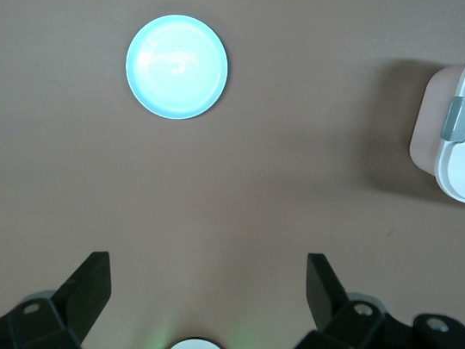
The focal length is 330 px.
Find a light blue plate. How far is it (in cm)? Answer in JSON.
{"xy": [177, 66], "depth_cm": 61.1}
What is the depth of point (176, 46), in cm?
60.5
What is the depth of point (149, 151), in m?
0.649
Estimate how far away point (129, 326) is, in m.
0.717
